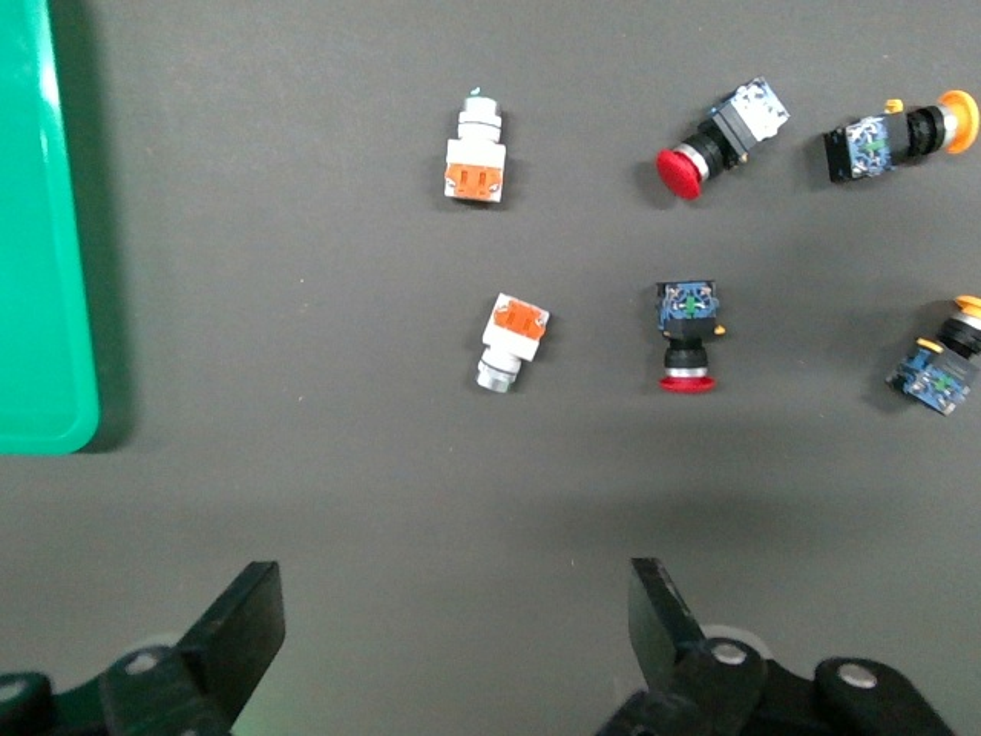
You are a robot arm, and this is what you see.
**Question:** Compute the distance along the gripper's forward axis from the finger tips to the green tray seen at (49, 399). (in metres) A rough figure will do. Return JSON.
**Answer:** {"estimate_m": 0.28}

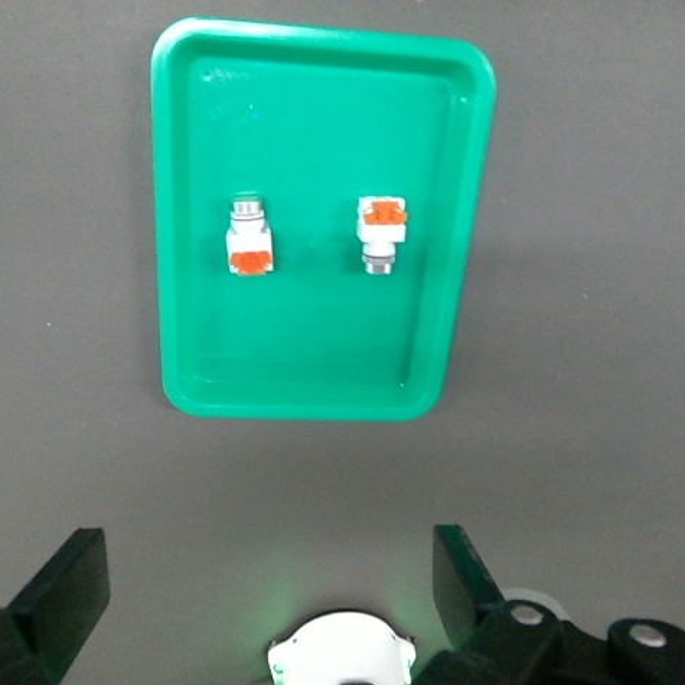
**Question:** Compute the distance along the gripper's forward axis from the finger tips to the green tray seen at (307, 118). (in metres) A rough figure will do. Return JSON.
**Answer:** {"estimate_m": 0.32}

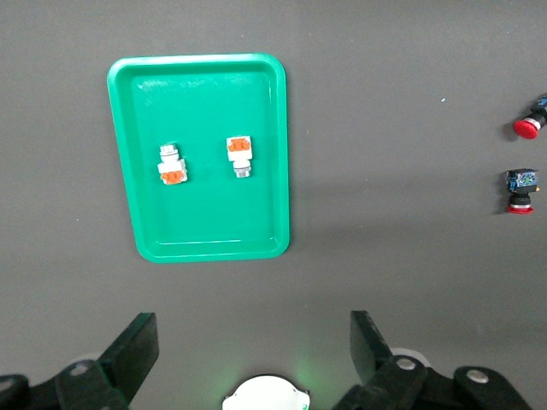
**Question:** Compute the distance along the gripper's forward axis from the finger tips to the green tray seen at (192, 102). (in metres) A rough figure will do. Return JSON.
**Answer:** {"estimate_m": 0.38}

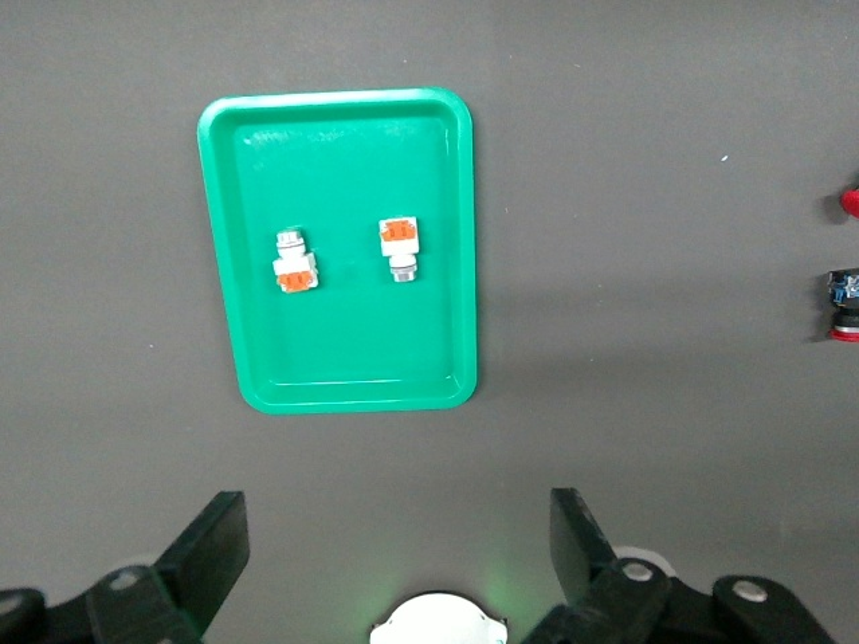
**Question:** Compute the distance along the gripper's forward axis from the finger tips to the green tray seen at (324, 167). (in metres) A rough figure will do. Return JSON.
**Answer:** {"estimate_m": 0.38}

